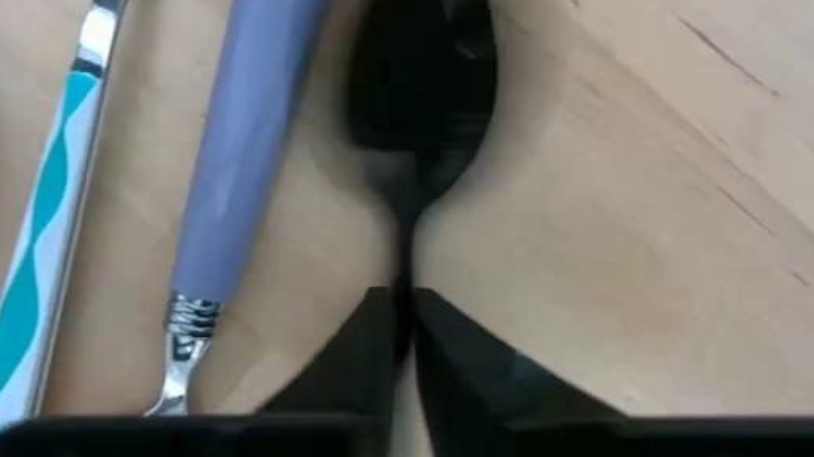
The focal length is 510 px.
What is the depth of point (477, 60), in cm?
10.1
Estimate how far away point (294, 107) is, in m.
0.102
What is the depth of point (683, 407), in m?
0.111
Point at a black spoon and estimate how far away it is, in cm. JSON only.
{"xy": [420, 52], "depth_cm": 10.1}
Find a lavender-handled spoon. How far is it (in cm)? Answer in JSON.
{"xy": [254, 107], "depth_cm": 9.8}
